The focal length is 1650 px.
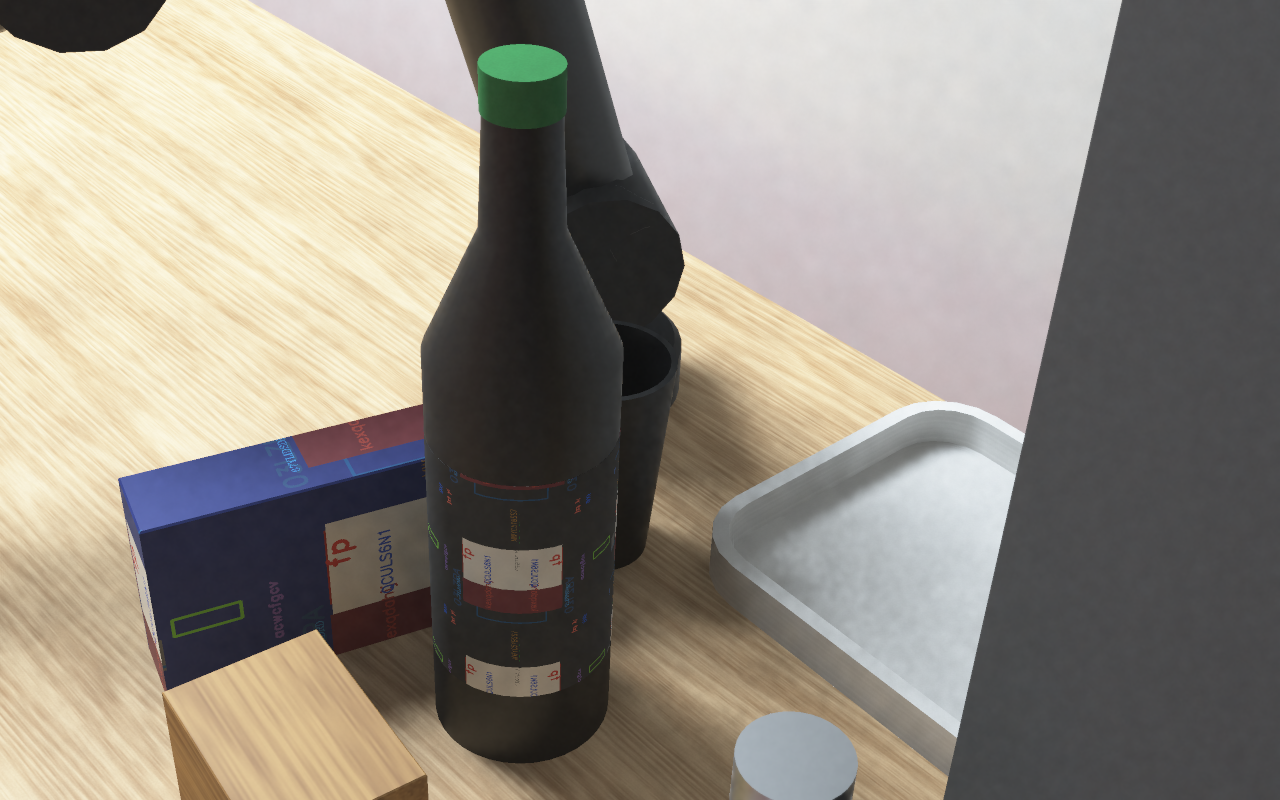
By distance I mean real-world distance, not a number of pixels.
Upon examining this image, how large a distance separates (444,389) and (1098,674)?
304mm

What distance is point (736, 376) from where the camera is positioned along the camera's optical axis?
93.5 centimetres

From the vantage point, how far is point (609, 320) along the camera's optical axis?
0.612 m

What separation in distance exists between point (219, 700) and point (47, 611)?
7.50 inches

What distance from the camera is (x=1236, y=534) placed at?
28.2cm

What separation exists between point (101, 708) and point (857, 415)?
423 mm

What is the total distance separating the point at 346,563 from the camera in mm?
715

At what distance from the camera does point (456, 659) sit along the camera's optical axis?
674 millimetres

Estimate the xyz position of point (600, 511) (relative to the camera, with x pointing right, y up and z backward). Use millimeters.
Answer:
(-15, -43, -637)

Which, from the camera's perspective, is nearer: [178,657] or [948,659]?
[178,657]

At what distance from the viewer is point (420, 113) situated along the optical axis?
1.187 meters

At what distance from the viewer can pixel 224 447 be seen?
86.3 cm

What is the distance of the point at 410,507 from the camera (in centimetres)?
71.4

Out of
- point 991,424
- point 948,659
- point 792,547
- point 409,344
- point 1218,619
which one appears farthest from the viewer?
point 409,344

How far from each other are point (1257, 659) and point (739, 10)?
2.884 ft

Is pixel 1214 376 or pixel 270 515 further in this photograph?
pixel 270 515

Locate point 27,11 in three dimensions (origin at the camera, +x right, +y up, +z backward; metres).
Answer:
(-0.251, 0.159, -0.676)
